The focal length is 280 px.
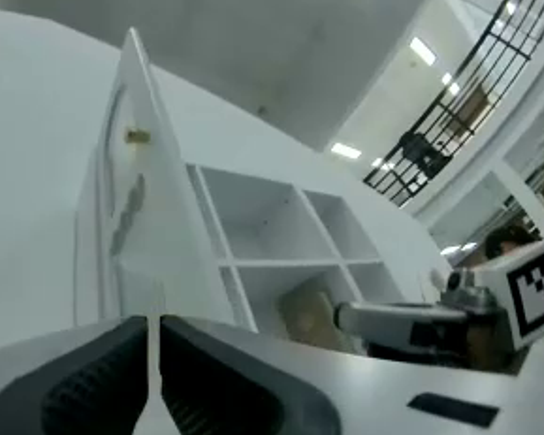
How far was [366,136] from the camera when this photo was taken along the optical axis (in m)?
6.393

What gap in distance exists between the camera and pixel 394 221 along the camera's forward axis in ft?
7.637

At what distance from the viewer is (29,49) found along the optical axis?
3.279ft

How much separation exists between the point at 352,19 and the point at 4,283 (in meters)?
6.102

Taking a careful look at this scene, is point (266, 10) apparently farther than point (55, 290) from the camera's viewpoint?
Yes

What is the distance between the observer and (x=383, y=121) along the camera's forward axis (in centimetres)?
624.6

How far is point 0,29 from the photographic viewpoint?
0.955m

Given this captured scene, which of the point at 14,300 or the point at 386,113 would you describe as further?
the point at 386,113

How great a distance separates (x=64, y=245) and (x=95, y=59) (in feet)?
4.555

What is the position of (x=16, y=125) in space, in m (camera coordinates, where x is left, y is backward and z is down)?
(0.875, -0.683, -0.321)

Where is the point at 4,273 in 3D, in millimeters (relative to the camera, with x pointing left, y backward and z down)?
(582, -451, 157)

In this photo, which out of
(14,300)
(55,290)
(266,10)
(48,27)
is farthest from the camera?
(266,10)

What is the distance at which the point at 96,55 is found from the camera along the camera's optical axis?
1.384 m

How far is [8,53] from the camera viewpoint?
871 mm

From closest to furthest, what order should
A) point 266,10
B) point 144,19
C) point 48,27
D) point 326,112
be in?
point 48,27, point 144,19, point 266,10, point 326,112

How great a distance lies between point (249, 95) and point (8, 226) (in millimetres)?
5597

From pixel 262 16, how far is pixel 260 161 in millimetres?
4136

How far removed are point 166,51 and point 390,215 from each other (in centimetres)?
421.5

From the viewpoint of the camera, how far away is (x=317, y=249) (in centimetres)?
95.3

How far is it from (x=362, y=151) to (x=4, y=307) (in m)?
7.051

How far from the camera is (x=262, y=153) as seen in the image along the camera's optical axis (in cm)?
170.5

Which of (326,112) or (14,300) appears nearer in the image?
(14,300)

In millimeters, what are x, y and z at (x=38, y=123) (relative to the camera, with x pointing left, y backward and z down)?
(833, -759, -345)
